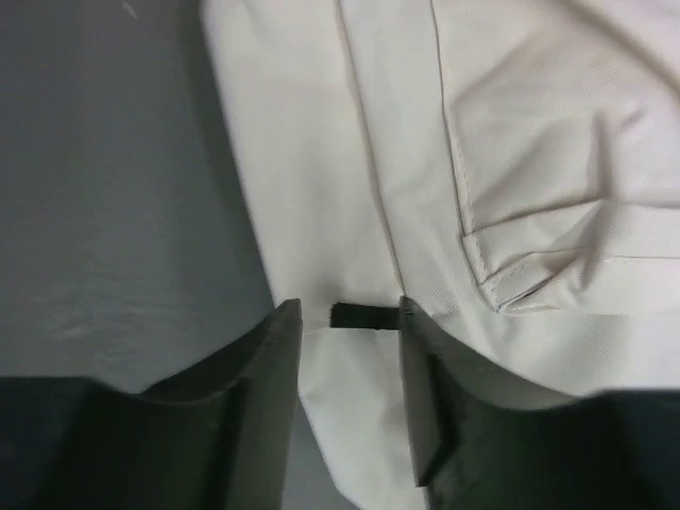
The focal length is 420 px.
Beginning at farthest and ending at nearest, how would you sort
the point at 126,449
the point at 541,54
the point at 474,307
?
1. the point at 474,307
2. the point at 541,54
3. the point at 126,449

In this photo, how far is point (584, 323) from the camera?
162mm

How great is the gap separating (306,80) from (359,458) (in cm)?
16.3

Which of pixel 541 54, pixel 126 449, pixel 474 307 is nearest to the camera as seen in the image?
pixel 126 449

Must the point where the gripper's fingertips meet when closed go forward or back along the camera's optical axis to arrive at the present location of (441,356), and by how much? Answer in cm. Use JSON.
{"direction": "back", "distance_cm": 5.8}

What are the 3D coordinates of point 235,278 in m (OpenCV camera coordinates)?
(-0.053, 0.011, 0.200)

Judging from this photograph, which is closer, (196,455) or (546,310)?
(196,455)

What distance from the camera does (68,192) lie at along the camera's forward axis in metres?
0.184

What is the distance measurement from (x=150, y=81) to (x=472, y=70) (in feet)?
0.467

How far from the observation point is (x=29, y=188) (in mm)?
181

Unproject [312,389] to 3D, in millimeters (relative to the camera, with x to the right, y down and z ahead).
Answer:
(-14, 58, 178)

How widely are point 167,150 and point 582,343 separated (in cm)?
19.7

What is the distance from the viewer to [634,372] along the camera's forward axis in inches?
6.25

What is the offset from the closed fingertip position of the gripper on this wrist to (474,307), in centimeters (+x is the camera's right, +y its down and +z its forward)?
(5.3, 0.3, 2.4)

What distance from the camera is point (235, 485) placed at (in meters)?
0.069

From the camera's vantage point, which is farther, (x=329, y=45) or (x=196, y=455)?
(x=329, y=45)

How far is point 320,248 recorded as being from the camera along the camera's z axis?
7.02 inches

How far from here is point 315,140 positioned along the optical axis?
0.572 feet

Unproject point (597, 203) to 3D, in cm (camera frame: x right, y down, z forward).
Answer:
(9.2, -1.9, 15.1)

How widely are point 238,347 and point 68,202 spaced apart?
13.9 cm

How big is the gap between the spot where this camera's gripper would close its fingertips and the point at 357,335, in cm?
3.4

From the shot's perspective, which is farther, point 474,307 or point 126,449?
point 474,307

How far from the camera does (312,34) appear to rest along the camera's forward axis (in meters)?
0.165

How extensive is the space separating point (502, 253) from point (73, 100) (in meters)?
0.197

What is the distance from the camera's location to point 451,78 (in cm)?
15.9

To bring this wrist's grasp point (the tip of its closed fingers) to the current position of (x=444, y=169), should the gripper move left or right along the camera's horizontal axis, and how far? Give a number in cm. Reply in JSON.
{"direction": "right", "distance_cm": 3.9}

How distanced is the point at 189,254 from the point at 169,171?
4.0cm
